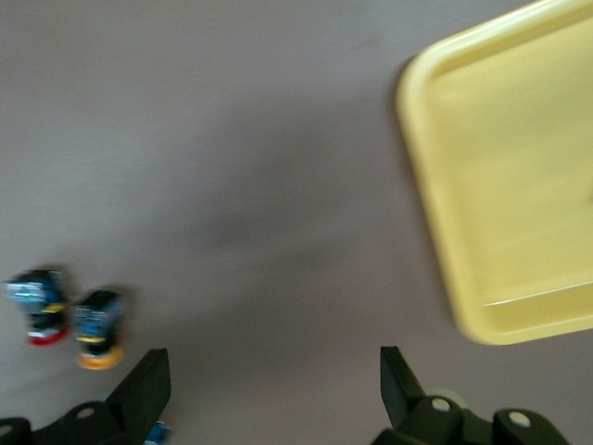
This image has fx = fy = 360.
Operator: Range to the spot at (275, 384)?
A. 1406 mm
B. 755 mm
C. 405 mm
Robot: C
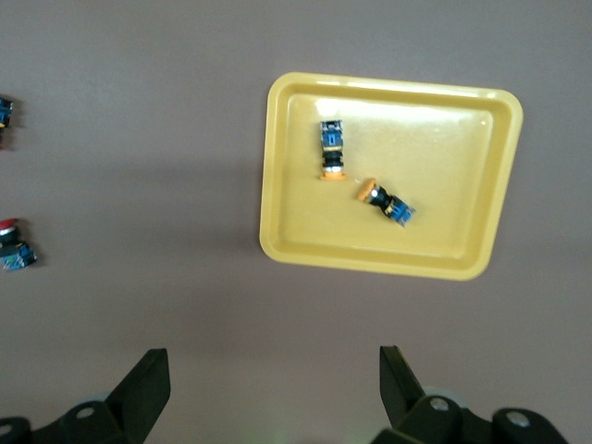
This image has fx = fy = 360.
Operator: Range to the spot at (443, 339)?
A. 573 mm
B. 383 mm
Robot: A
